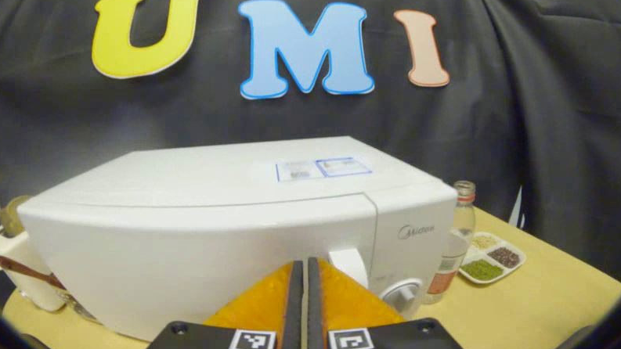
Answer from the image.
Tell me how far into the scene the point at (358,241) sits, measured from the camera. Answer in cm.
It's 16.9cm away.

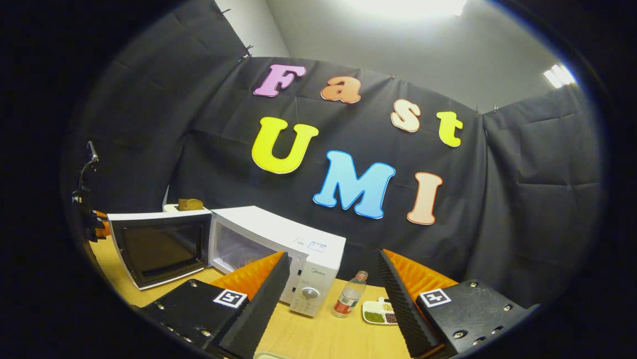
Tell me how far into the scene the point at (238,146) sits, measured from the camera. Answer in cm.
It's 92.2cm away.

